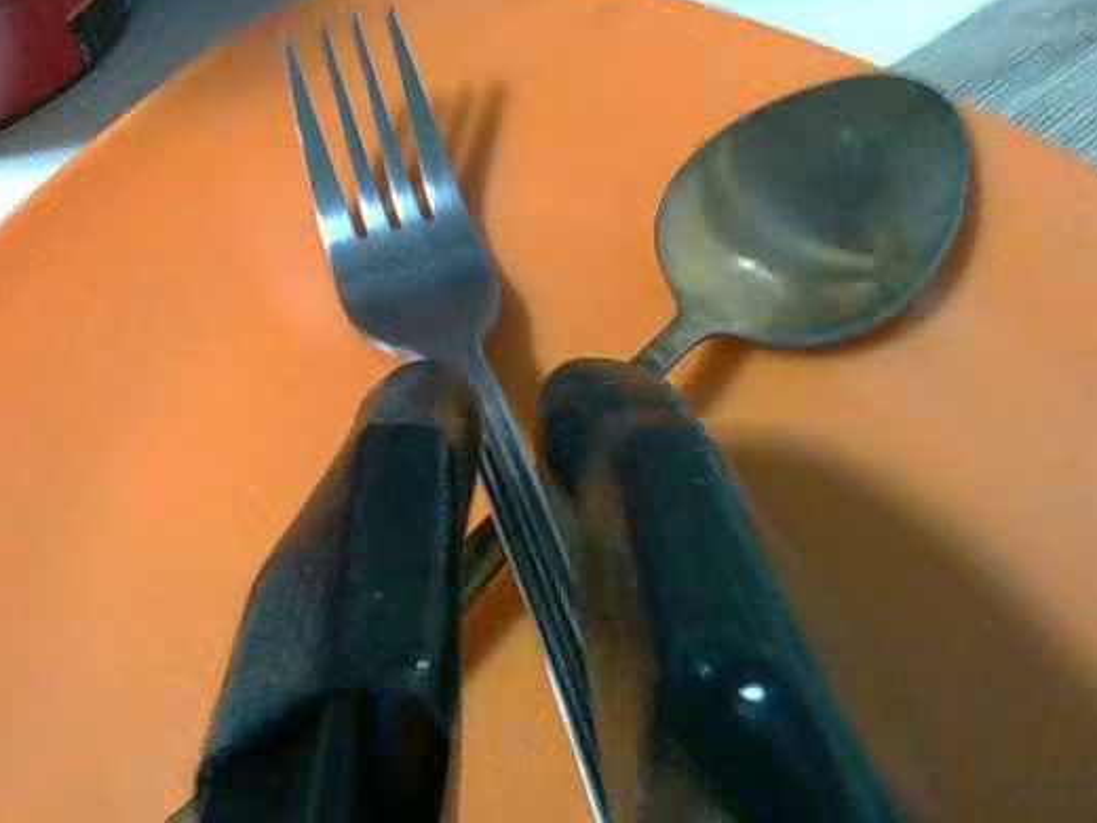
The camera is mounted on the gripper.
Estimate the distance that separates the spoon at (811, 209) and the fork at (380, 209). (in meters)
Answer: 0.069
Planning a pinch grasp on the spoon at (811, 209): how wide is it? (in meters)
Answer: 0.048
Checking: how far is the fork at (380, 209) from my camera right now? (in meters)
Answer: 0.145
